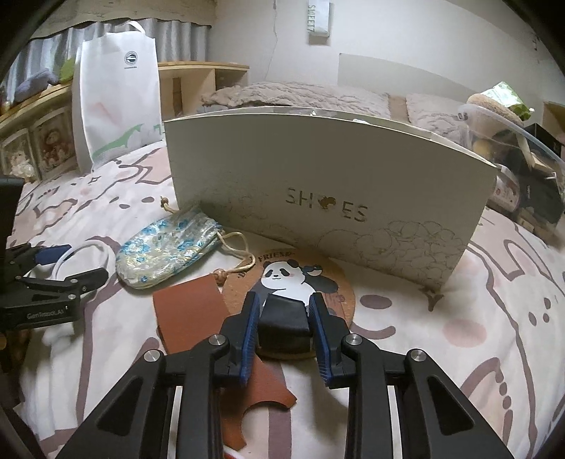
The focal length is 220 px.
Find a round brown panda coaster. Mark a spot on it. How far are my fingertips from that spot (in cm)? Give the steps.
Where the fingertips would meet: pixel (286, 302), depth ≈ 12.9 cm
Round brown panda coaster: pixel (289, 273), depth ≈ 16.5 cm
Forward = object depth - fingertip depth = 16.5 - 12.9 = 3.6 cm
Right of the fingertips ≈ 0.2 cm
Down from the fingertips ≈ -1.3 cm
Total distance = sqrt(forward^2 + right^2 + down^2) = sqrt(3.6^2 + 0.2^2 + (-1.3)^2) = 3.8 cm
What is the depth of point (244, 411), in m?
0.09
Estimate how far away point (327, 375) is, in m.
0.06
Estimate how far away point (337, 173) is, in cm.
14.3
